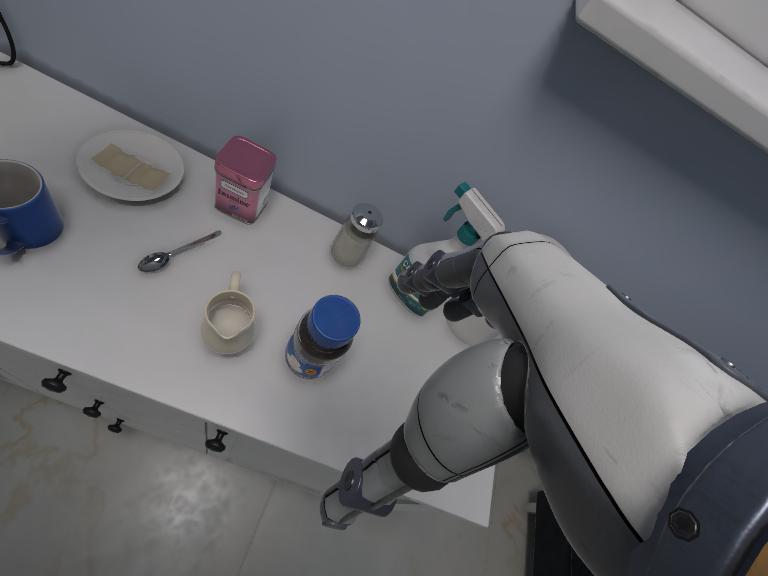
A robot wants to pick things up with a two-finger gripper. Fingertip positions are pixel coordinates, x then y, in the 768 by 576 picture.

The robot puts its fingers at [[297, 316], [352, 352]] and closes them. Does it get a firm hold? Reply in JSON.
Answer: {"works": true}

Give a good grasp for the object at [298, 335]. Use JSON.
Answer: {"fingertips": [[301, 310], [354, 347]]}

